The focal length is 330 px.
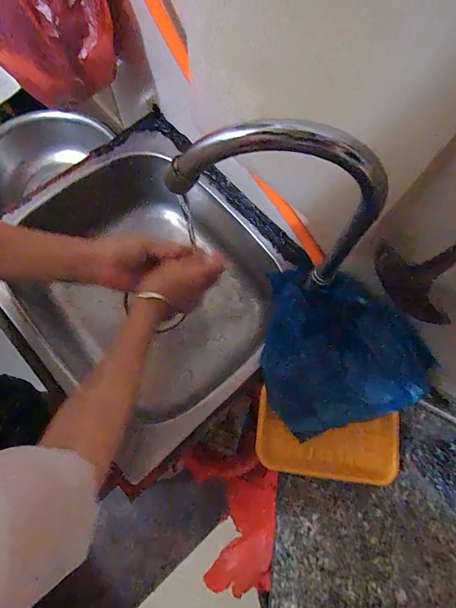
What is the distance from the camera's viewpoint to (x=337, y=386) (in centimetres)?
41.7

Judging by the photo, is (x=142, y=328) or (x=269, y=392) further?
(x=142, y=328)

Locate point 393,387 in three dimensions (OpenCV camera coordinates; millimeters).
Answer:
(192, 97, 390)

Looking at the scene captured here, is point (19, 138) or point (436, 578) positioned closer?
point (436, 578)

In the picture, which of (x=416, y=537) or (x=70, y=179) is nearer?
(x=416, y=537)

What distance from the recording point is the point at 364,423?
0.418m

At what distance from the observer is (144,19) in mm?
361

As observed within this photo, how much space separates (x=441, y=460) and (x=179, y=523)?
36.46 inches

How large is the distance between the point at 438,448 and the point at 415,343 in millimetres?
161

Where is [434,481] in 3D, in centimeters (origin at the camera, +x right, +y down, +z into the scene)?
(26.2, 22.6, 42.5)

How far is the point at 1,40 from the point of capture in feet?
1.444

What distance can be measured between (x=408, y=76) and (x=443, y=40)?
0.046 metres

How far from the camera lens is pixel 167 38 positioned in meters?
0.353

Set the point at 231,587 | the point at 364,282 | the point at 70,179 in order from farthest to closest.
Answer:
1. the point at 231,587
2. the point at 70,179
3. the point at 364,282

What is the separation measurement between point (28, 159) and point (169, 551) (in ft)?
3.977

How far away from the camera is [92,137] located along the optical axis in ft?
2.610

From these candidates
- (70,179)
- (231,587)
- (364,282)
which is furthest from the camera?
(231,587)

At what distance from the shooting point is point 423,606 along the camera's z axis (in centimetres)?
39.7

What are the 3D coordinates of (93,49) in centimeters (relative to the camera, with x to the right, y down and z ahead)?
(-16.7, -31.6, 41.2)

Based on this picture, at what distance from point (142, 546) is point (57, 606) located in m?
0.278

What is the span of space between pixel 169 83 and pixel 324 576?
0.648m

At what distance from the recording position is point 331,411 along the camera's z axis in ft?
1.378

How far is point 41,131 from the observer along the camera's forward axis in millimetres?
798
